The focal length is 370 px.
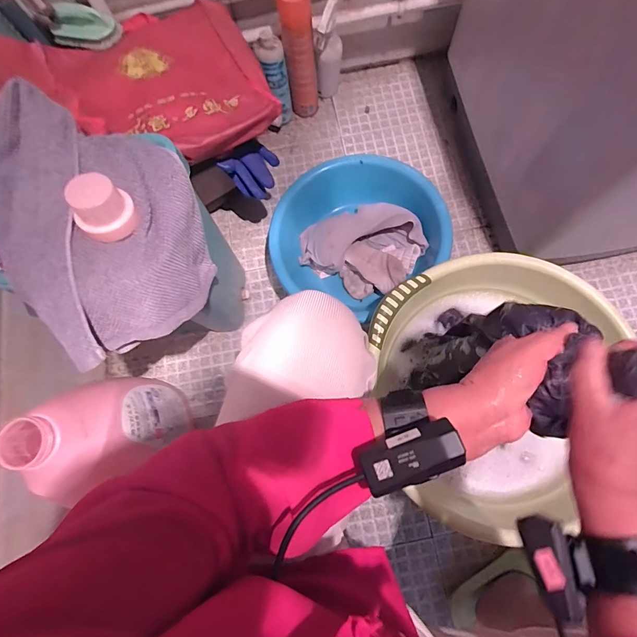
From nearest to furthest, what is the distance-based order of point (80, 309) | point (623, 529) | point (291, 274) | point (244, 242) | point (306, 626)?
point (306, 626) → point (623, 529) → point (80, 309) → point (291, 274) → point (244, 242)

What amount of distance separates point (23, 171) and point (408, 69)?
883 mm

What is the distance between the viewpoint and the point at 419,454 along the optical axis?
24.3cm

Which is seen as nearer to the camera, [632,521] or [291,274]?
[632,521]

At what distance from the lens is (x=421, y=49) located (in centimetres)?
93.2

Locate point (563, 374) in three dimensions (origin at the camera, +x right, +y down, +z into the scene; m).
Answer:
(0.202, 0.047, 0.297)

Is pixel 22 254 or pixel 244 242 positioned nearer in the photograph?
pixel 22 254

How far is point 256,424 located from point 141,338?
0.25 meters

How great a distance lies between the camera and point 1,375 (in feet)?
1.84

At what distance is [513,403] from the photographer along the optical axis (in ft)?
0.95

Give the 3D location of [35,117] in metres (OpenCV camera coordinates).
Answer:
(-0.297, -0.212, 0.407)

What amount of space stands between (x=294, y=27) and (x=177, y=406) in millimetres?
747

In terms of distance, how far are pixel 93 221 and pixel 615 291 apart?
3.089 ft

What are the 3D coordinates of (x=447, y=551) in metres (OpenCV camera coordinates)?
(0.241, 0.433, 0.676)

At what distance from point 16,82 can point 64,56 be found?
0.35 metres

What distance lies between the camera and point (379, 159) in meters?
0.77

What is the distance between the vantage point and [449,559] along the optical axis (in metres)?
0.67

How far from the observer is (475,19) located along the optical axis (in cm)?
67.9

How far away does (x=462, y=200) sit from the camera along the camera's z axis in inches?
33.07

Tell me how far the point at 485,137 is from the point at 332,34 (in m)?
0.38

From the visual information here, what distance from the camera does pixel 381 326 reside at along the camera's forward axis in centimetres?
60.0

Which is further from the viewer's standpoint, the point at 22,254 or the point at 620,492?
the point at 22,254

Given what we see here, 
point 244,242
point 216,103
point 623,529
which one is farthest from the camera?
point 244,242
